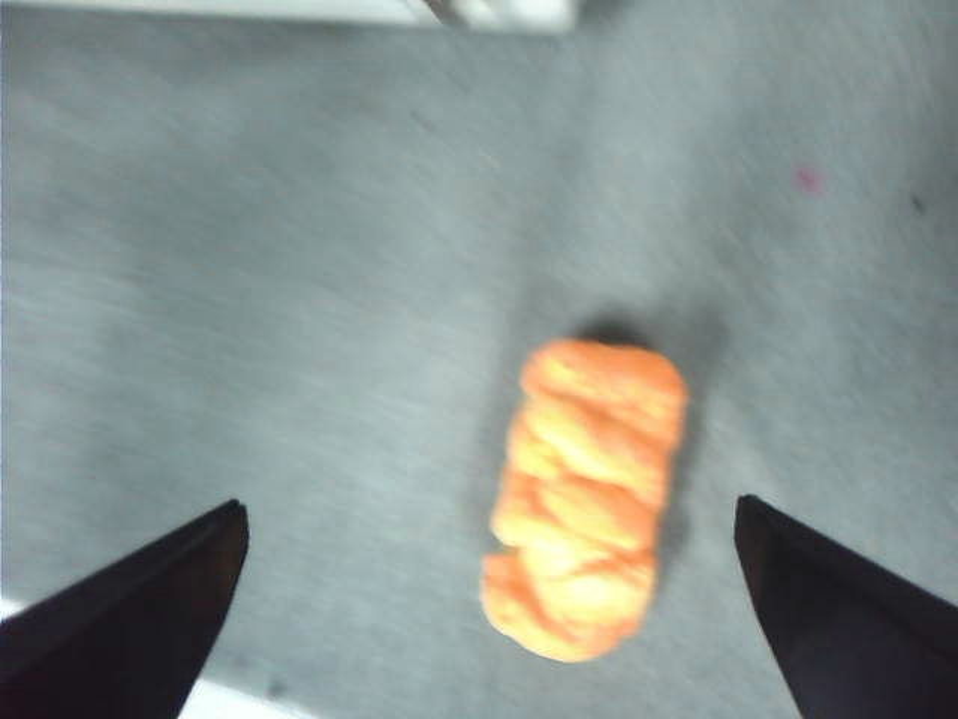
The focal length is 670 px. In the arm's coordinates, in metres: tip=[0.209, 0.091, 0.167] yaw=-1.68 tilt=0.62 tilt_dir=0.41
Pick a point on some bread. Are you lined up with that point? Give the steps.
Bread: pixel (587, 495)
Spot straight below the gripper: (597, 496)
Gap right in the picture ≈ -0.003 m
Gap up in the picture ≈ 0.001 m
Picture right, in the arm's axes = (cos(yaw), sin(yaw)) = (cos(-1.68), sin(-1.68)) = (-0.109, -0.994)
Picture up, in the arm's axes = (-sin(yaw), cos(yaw)) = (0.994, -0.109)
Move = gap right × picture right + gap up × picture up = -0.003 × (-0.109, -0.994) + 0.001 × (0.994, -0.109) = (0.001, 0.003) m
New position = tip + move = (0.209, 0.091) + (0.001, 0.003) = (0.210, 0.094) m
Distance to move = √(0.001² + 0.003²) = 0.003 m
Lined up (within 0.02 m)? 0.003 < 0.02, so yes
